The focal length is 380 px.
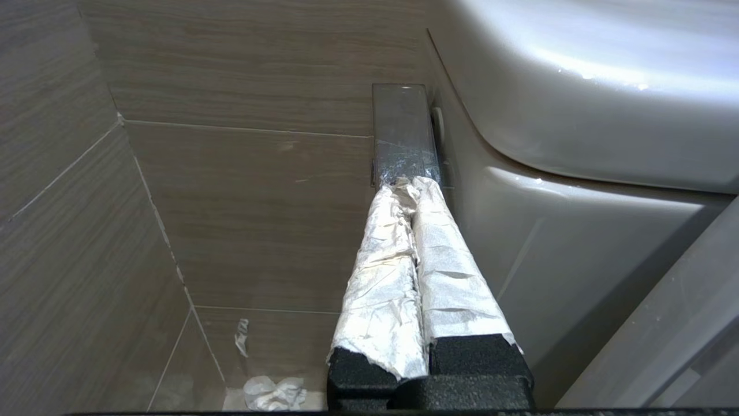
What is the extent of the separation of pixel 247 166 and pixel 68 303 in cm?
22.2

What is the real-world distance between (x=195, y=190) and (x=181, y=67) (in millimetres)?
152

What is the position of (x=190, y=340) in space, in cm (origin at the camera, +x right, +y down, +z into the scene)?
(-30.8, 22.1, 63.0)

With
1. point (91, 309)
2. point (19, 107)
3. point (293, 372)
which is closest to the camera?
point (19, 107)

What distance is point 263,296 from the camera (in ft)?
1.959

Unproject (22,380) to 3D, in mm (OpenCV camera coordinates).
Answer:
(-290, 141, 307)

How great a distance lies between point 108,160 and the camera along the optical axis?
405 mm

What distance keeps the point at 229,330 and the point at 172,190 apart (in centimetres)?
29.8

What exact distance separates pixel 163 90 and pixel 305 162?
6.50 inches

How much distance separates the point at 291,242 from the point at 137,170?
207mm

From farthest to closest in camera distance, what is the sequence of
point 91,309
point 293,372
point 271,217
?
point 293,372 → point 271,217 → point 91,309

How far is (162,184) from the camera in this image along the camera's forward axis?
0.457m

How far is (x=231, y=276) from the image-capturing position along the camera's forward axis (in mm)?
563

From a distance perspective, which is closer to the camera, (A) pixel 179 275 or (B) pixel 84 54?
(B) pixel 84 54

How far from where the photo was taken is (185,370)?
62.0 centimetres

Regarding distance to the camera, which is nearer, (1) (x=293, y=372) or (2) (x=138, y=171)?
(2) (x=138, y=171)

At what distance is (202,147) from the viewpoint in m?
0.429

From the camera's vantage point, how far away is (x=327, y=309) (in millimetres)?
619

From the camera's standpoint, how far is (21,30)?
0.976ft

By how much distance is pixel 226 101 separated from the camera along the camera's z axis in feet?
1.307

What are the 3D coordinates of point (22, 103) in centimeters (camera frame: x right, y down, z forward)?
(-28.3, -8.6, 30.1)

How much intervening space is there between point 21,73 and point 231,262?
31.7 centimetres
